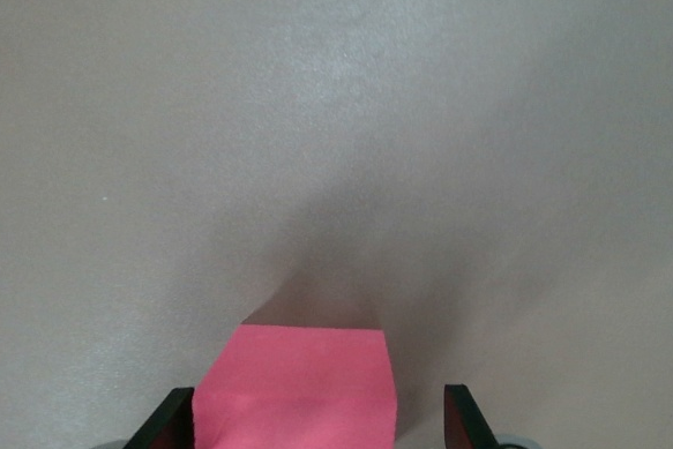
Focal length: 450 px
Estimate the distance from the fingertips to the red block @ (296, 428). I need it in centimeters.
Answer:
3.6 centimeters
